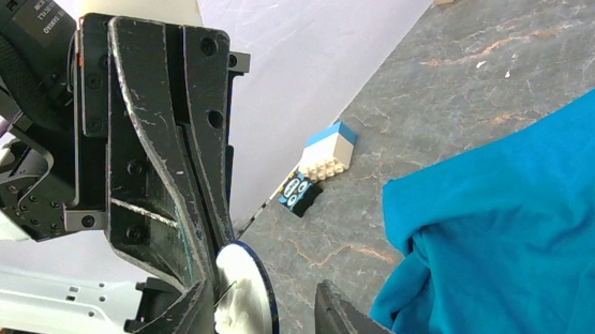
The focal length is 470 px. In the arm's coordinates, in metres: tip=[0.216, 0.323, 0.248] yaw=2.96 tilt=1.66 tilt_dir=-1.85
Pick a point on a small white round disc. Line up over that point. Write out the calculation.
Small white round disc: pixel (247, 306)
Where the gripper would land: (264, 288)
Offset right in the image ≈ -0.004 m
Offset up in the image ≈ -0.007 m
Image right, in the arm's axes = (cos(yaw), sin(yaw)) = (cos(2.96), sin(2.96)) = (-0.984, 0.181)
Image up, in the arm's axes = (-sin(yaw), cos(yaw)) = (-0.181, -0.984)
Move = offset right * image right + offset up * image up = -0.004 * (-0.984, 0.181) + (-0.007) * (-0.181, -0.984) = (0.005, 0.006) m
Target = tip + move = (0.216, 0.323) + (0.005, 0.006) = (0.221, 0.329) m
Length of the move = sqrt(0.005^2 + 0.006^2) = 0.008 m
Lined up already (within 0.02 m)? 0.008 < 0.02, so yes
